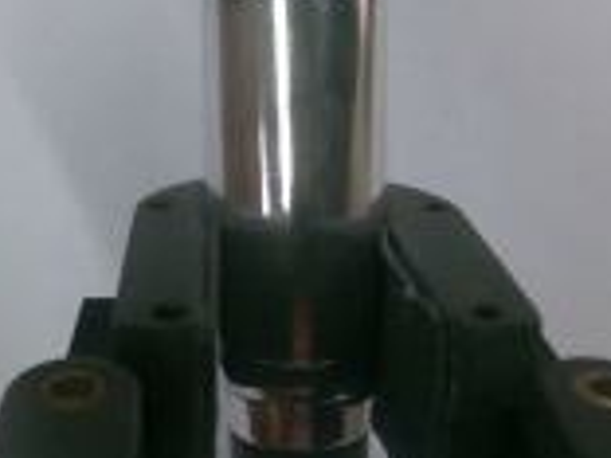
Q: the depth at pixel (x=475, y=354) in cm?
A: 7.6 centimetres
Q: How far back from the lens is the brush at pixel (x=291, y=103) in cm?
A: 8.8 centimetres
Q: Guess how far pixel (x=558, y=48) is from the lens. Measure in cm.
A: 18.7 centimetres
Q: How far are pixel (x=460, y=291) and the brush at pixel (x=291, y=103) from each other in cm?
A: 2.5 centimetres
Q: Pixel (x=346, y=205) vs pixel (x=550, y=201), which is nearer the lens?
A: pixel (x=346, y=205)
